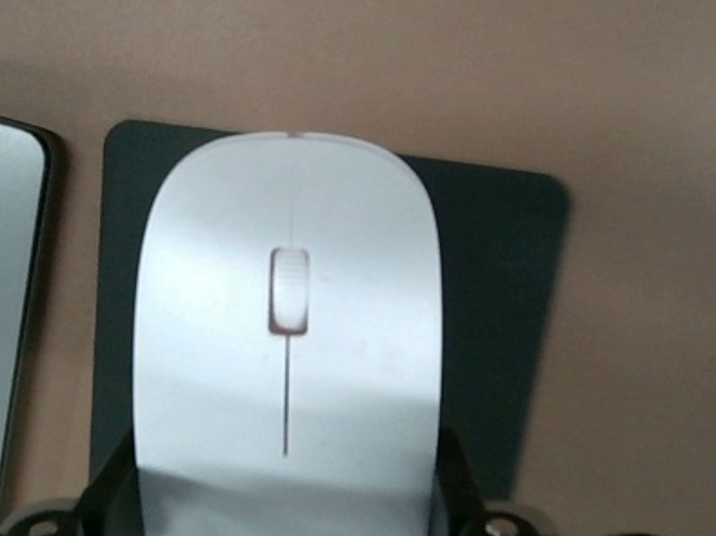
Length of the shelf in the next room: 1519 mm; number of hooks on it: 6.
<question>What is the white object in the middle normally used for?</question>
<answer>Moving a pointer and clicking on a computer.</answer>
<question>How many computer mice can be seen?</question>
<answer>There is one computer mouse.</answer>
<question>Depth-wise, the mouse near 288,378 or pixel 373,99: which comes first?</question>
<answer>the mouse near 288,378</answer>
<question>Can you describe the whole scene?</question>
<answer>A white mouse with a scroll wheel lies over a dark pad with rounded corners on a brown surface. Part of a silver object with a black edge shows on the left, and black gripper parts are visible at the bottom.</answer>
<question>How much is the distance from the mouse near 288,378 to pixel 171,164 in inches?</question>
<answer>around 5.3 inches</answer>
<question>Is pixel 640,380 less than 20 inches from the camera?</question>
<answer>yes</answer>
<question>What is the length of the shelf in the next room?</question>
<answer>1519 mm.</answer>
